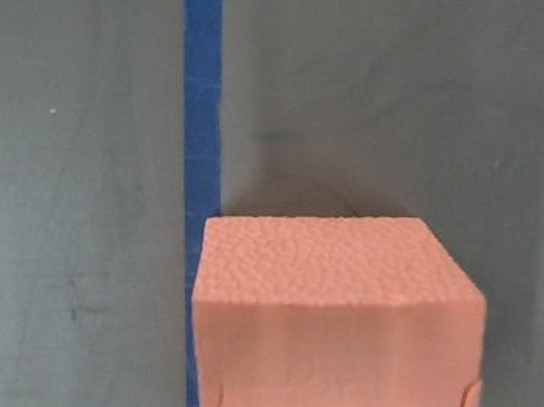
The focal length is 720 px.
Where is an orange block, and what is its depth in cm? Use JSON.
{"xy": [341, 326], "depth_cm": 14.3}
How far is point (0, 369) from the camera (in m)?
0.204
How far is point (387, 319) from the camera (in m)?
0.143
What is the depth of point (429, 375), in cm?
14.5
